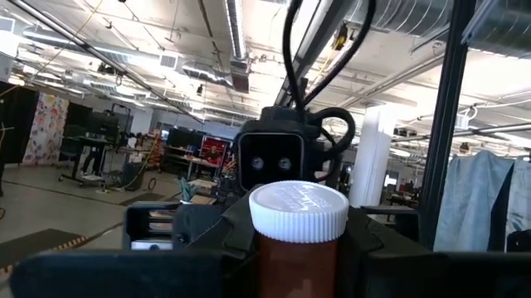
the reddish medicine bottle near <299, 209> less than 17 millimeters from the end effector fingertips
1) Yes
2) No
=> 2) No
